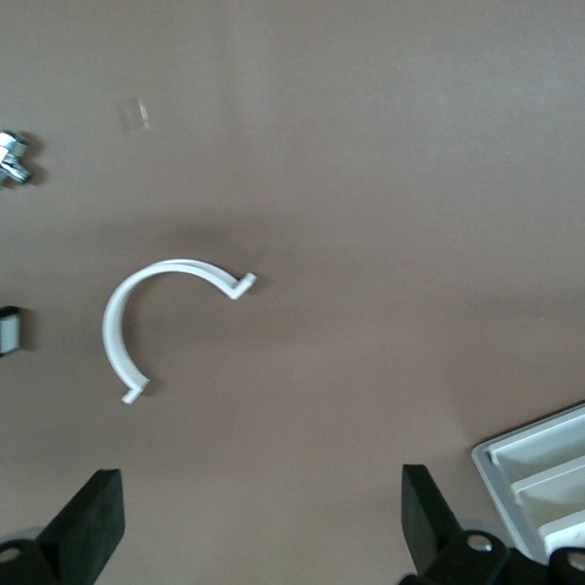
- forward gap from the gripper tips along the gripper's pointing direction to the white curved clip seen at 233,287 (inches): 12
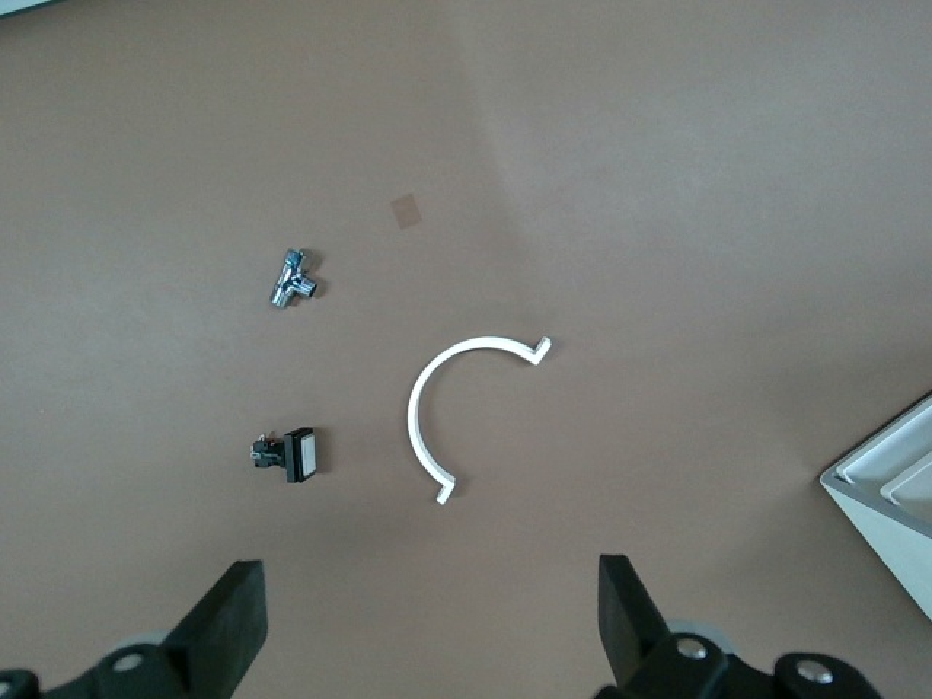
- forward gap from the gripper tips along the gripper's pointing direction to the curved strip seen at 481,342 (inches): 16
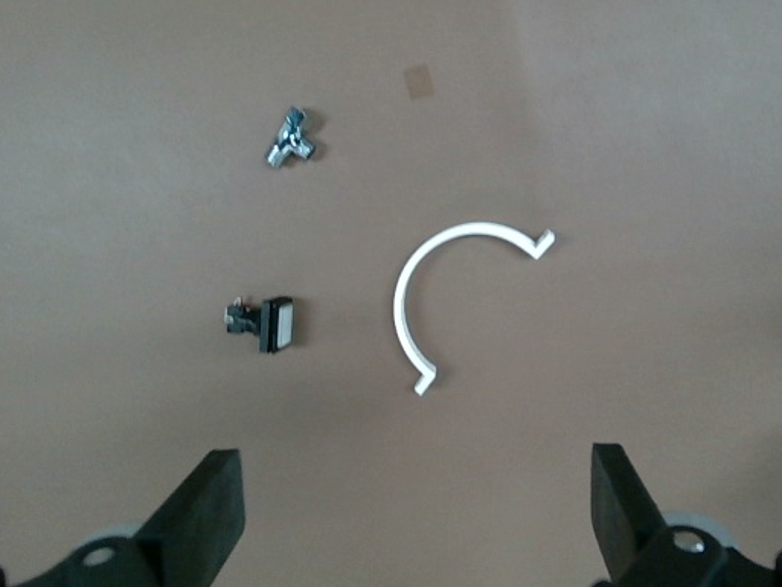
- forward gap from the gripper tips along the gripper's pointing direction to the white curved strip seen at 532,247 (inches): 15
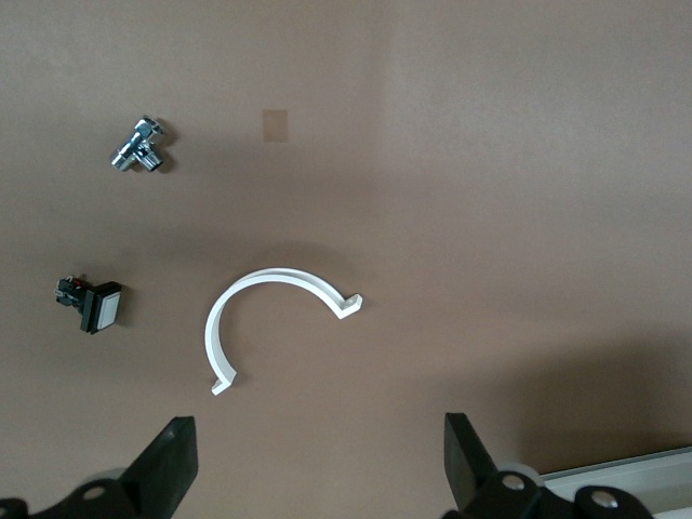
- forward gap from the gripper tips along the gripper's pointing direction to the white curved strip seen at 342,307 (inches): 11
